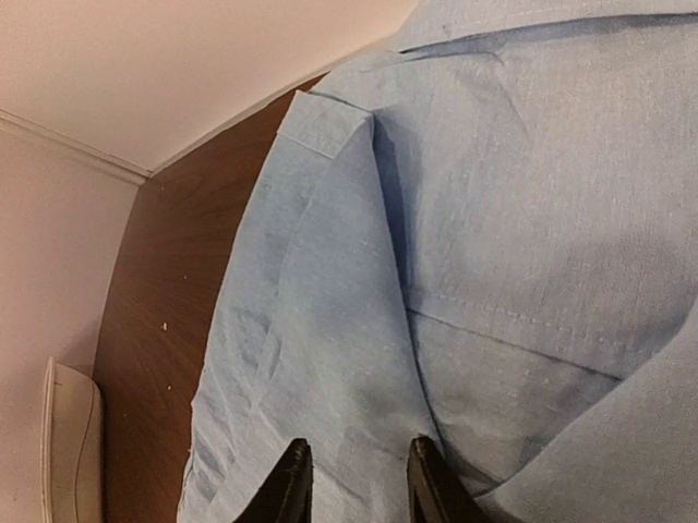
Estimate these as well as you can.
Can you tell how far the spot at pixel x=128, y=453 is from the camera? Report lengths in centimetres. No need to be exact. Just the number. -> 28
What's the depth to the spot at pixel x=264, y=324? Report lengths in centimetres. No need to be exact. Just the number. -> 14
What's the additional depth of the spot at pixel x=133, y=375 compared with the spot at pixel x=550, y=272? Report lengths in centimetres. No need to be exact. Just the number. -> 23
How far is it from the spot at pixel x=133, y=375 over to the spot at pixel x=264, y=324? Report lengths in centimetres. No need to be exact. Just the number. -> 26
